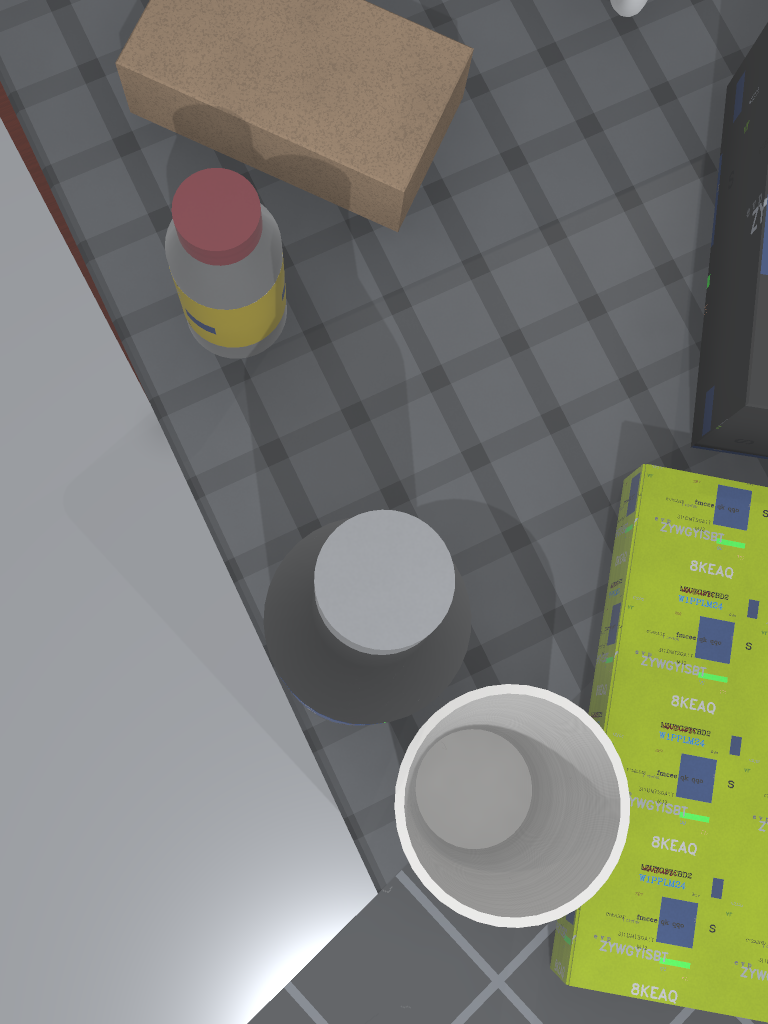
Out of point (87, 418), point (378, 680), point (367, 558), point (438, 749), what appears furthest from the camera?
point (87, 418)

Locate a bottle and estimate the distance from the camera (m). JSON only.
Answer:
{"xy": [371, 611], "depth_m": 0.254}

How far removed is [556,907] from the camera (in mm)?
372

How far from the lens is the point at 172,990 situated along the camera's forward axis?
49.57 inches

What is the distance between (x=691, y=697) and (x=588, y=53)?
0.940 feet

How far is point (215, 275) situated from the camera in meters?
0.42

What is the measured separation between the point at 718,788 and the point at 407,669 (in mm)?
191

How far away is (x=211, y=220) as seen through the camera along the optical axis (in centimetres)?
40.6

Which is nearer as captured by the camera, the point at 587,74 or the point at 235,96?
the point at 235,96

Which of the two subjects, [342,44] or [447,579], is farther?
[342,44]

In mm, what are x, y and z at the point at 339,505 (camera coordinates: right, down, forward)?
(-18, -3, 492)

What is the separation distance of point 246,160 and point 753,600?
276 millimetres

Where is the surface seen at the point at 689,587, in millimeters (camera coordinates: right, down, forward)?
(117, 29, 461)

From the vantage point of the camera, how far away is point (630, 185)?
1.720 feet

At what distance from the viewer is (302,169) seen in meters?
0.50

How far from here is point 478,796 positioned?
470mm

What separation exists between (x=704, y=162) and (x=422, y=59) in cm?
13.5

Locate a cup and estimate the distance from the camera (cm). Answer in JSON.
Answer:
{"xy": [512, 805], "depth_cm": 47.1}

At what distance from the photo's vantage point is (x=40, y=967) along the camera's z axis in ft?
4.12
